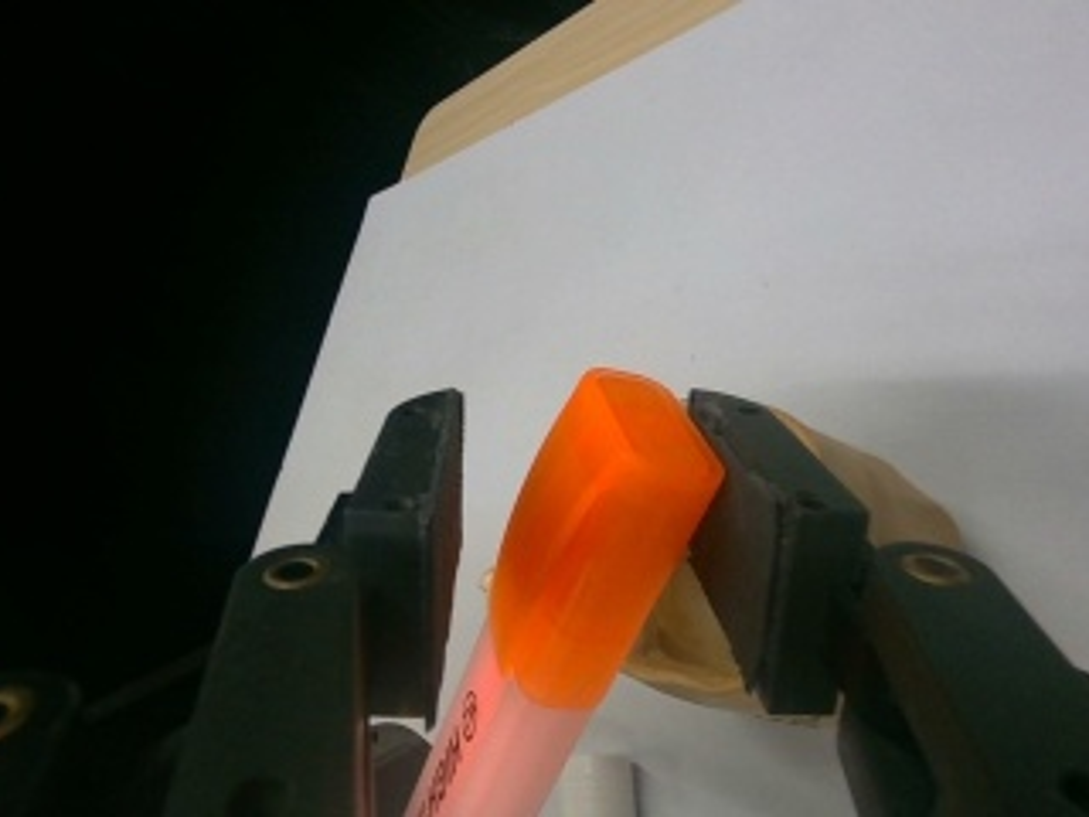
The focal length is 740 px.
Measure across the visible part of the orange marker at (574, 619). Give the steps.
Actual size ~ 1.8 cm
Edge pixels: (494, 579), (627, 646)
Apparent size = sqrt((627 - 494)**2 + (646 - 579)**2) = 149 px
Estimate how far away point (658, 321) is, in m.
0.31
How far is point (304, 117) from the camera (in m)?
1.25
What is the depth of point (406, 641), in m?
0.07
